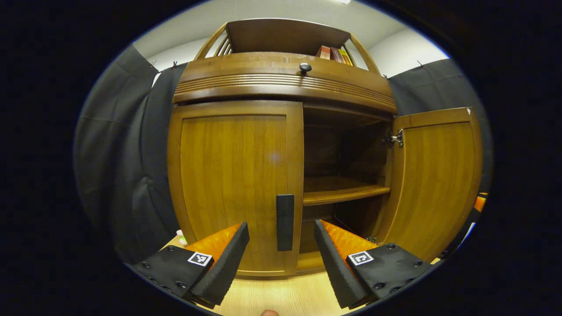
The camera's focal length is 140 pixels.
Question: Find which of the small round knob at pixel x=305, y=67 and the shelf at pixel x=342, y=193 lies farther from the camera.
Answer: The shelf.

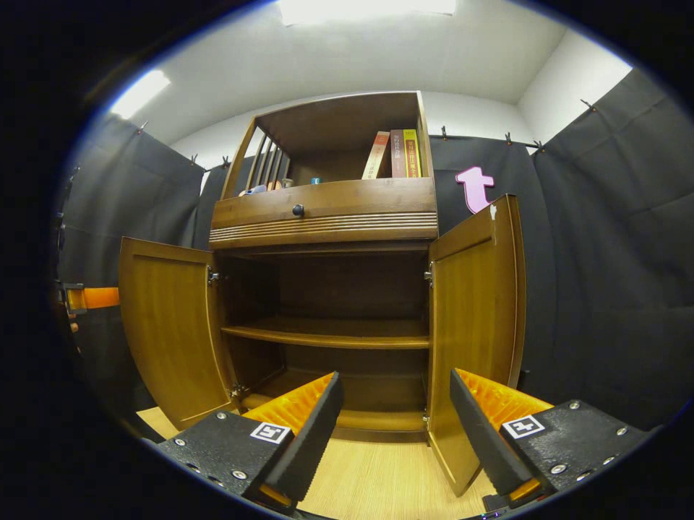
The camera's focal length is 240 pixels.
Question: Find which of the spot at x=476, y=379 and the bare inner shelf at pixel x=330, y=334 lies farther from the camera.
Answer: The bare inner shelf at pixel x=330, y=334.

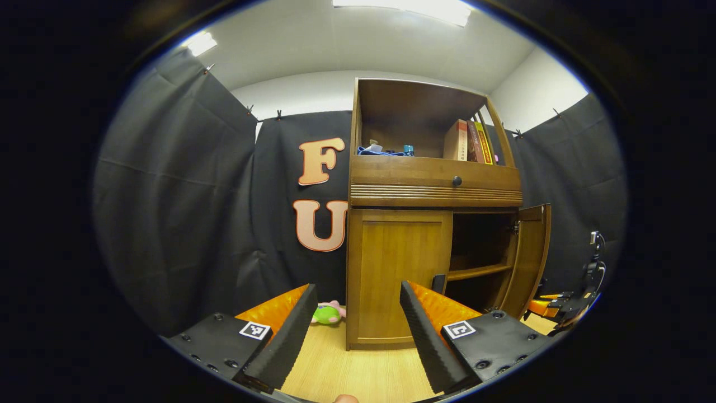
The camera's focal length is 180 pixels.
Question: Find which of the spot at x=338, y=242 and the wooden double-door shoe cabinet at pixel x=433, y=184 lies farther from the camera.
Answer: The spot at x=338, y=242.

